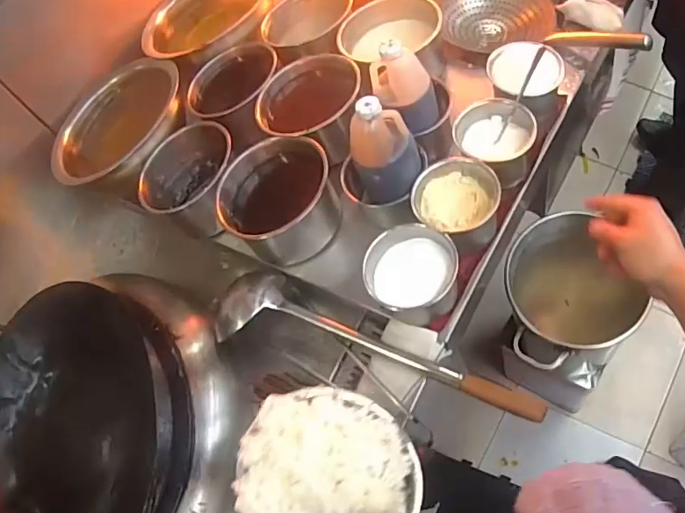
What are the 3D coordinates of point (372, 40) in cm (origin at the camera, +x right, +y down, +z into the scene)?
(3.1, -38.9, 92.0)

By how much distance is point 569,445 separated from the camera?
128.0 cm

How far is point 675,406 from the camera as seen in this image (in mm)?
1227

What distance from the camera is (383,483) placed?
41.5 centimetres

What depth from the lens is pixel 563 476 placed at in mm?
275

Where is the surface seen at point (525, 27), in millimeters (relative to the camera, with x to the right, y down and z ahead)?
(330, -475, 974)

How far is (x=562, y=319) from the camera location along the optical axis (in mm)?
941

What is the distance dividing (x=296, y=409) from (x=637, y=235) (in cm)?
35.4

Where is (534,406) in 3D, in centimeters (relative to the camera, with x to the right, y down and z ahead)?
(23.6, 18.5, 62.0)

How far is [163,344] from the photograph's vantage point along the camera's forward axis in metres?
0.79

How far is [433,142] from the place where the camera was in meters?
0.85

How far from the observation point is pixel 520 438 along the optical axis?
1.34 metres

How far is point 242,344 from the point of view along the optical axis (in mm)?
876
